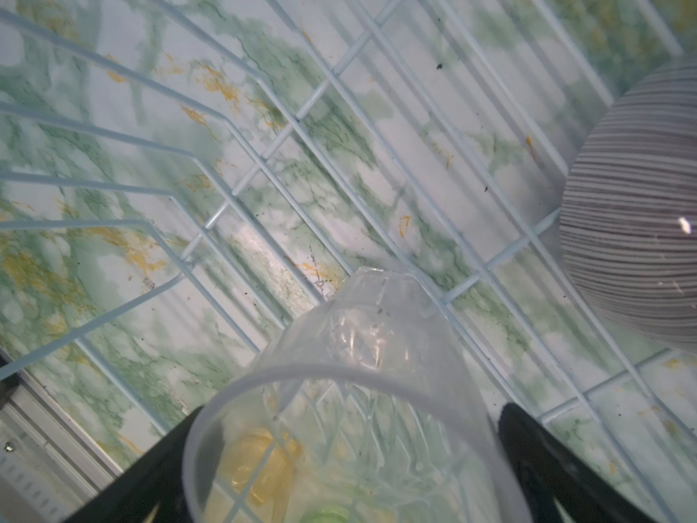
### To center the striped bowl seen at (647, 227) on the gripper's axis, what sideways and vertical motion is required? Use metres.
0.092 m to the right / 0.054 m up

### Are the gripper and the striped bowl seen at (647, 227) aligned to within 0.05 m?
no

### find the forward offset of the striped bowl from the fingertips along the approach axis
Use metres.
0.022 m

